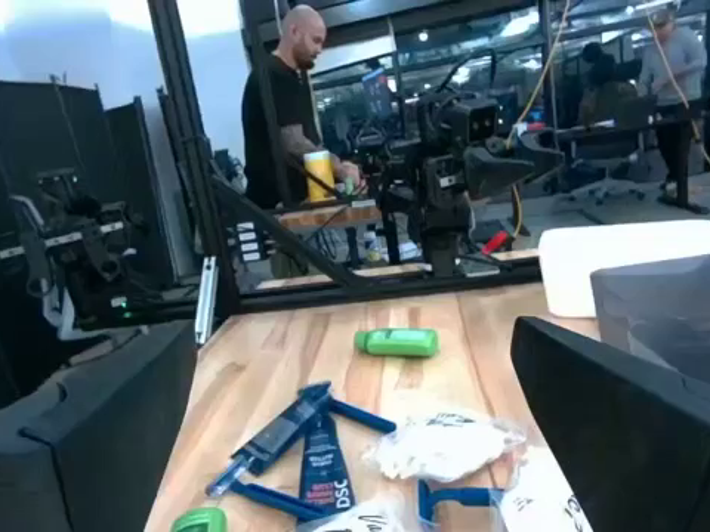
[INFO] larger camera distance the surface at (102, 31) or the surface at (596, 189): The surface at (596, 189).
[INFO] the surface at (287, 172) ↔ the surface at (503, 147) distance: 1.65 m.
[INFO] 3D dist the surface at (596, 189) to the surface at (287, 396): 4.59 m.
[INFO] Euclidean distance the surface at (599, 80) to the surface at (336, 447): 4.65 m.
